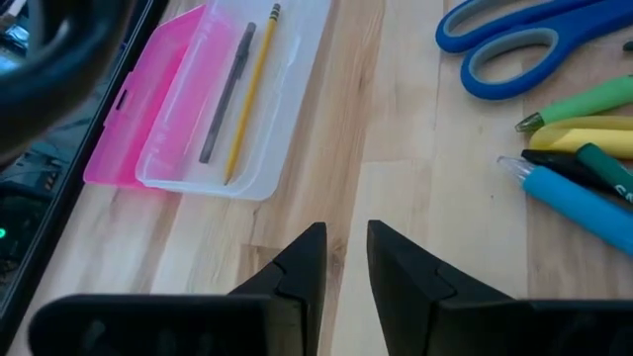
If a point cloud filter discards everything beyond a cutoff distance, which of the green pen at (607, 95) or the yellow pencil at (235, 147) could survive while the other is cut?
Options: the yellow pencil | the green pen
=> the green pen
Scanning the image column by column from left to right, which do you reach first, the green pen at (607, 95) or the black pen at (240, 60)?
Options: the black pen | the green pen
=> the black pen
Moving the black pen at (240, 60) only sideways to close the gap with the blue pen at (594, 213), does it go right or left?
Options: left | right
=> right
Dragging both straight at the camera, does the yellow pencil at (235, 147) reach it before the green pen at (607, 95)?
Options: yes | no
=> no
For a person standing opposite the camera and facing it, which side of the blue pen at (594, 213) is the yellow pencil at (235, 147) on from their point of view, right or left?
Options: left | right
=> right
Hit the green pen at (607, 95) sideways toward the farthest side edge of the frame. Which way is that, left or right?
Options: left | right
=> left
